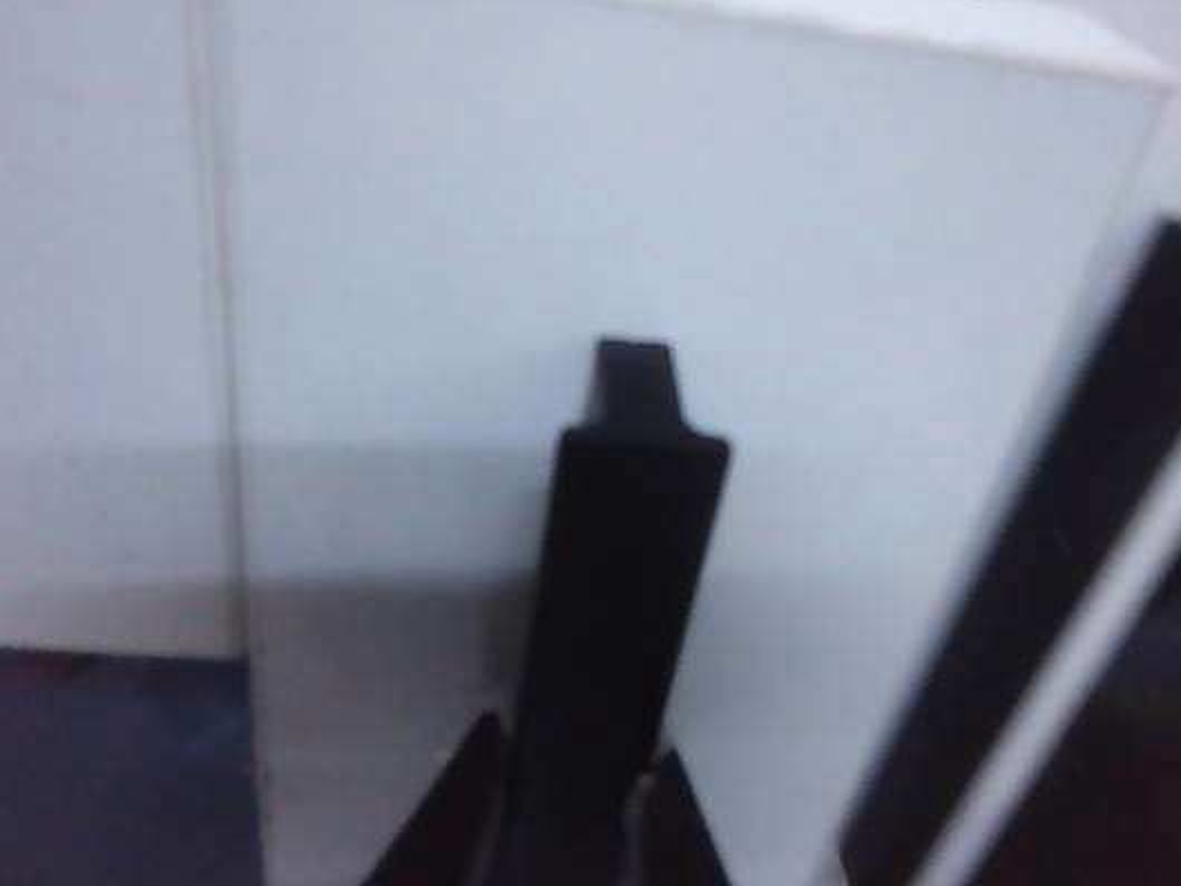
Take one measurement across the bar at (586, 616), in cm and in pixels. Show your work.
Real size ≈ 1.3 cm
Edges: (532, 606), (683, 636)
Size in the image = √((683 - 532)² + (636 - 606)²) = 154 px
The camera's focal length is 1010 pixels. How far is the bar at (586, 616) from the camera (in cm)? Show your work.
Distance = focal length × real size / size in the image = 1010 × 1.3 / 154 = 8.5 cm
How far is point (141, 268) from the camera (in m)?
0.079
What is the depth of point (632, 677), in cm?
8.4
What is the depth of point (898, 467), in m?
0.097
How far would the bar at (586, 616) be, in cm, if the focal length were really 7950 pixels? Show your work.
Distance = focal length × real size / size in the image = 7950 × 1.3 / 154 = 67.1 cm
